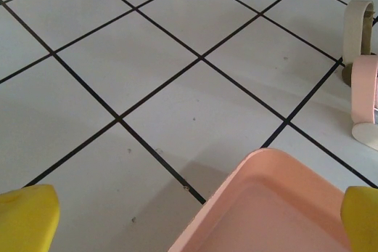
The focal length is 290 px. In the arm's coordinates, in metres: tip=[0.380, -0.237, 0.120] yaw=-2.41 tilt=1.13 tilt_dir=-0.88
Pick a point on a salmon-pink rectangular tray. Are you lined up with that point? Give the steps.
Salmon-pink rectangular tray: pixel (269, 210)
Where the gripper would land if lowered straight down: (186, 250)
Gap right in the image: about 0.059 m
Gap up in the image: about 0.029 m
Image right, in the arm's axes = (cos(yaw), sin(yaw)) = (cos(-2.41), sin(-2.41)) = (-0.744, -0.668)
Image up, in the arm's axes = (-sin(yaw), cos(yaw)) = (0.668, -0.744)
Move = gap right * image right + gap up * image up = 0.059 * (-0.744, -0.668) + 0.029 * (0.668, -0.744) = (-0.025, -0.061) m
New position = tip + move = (0.380, -0.237) + (-0.025, -0.061) = (0.355, -0.298) m
Length of the move = sqrt((-0.025)^2 + (-0.061)^2) = 0.066 m
Lined up (within 0.02 m)? 0.066 >= 0.02, so no
